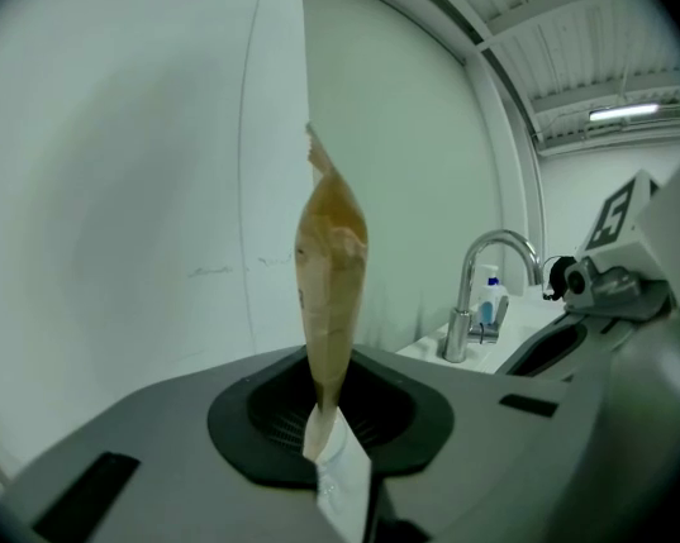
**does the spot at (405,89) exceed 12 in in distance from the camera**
yes

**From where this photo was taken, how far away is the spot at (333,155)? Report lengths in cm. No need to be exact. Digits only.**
40

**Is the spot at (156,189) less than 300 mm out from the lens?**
yes

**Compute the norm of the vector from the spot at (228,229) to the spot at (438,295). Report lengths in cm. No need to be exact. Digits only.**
66

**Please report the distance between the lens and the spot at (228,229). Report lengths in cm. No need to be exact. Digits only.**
18

